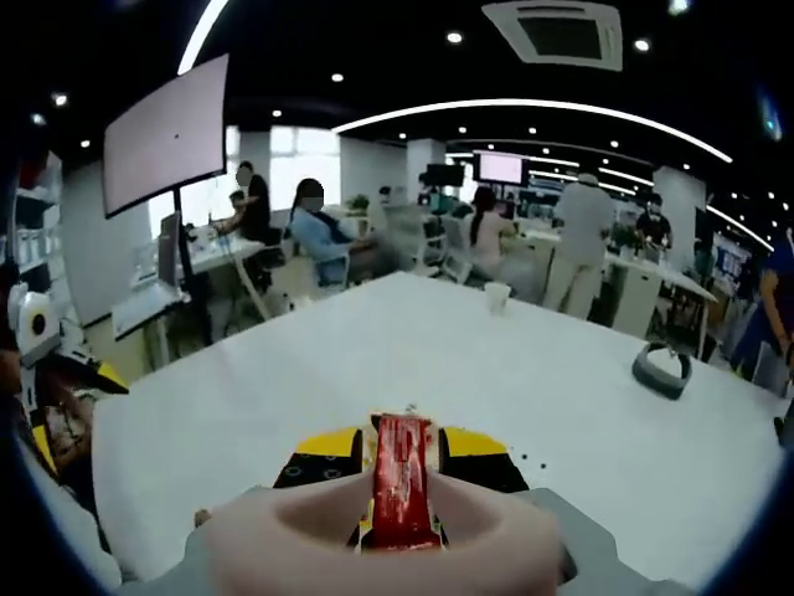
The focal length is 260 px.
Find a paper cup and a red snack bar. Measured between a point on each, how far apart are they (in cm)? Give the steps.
Paper cup: pixel (498, 292), depth ≈ 70.7 cm
Red snack bar: pixel (398, 520), depth ≈ 7.4 cm
Difference in the image plane ≈ 29.9 cm
Depth difference = 70.7 − 7.4 = 63.3 cm
Total distance = √(difference in the image plane² + depth difference²) = √(29.9² + 63.3²) = 70.0 cm
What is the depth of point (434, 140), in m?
4.994
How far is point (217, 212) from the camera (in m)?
3.357
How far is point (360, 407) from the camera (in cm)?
40.4
